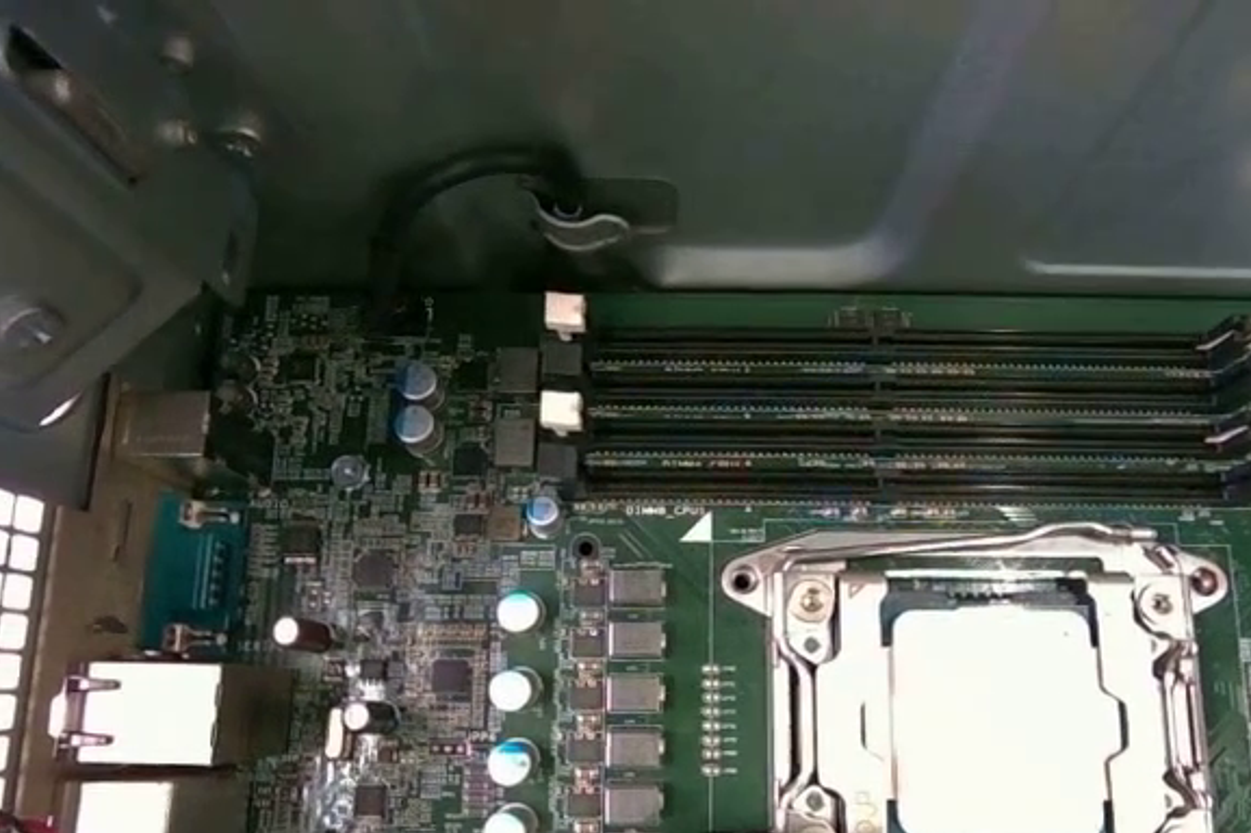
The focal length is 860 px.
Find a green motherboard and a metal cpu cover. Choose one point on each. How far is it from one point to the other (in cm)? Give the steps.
Green motherboard: at (397, 543), depth ≈ 17.5 cm
Metal cpu cover: at (989, 699), depth ≈ 16.2 cm
Difference across the image ≈ 12.0 cm
Depth difference = 17.5 - 16.2 = 1.3 cm
Distance = √(difference across the image² + depth difference²) = √(12.0² + 1.3²) = 12.1 cm
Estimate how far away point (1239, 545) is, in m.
0.18
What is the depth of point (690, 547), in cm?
17.5
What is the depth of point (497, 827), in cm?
15.7
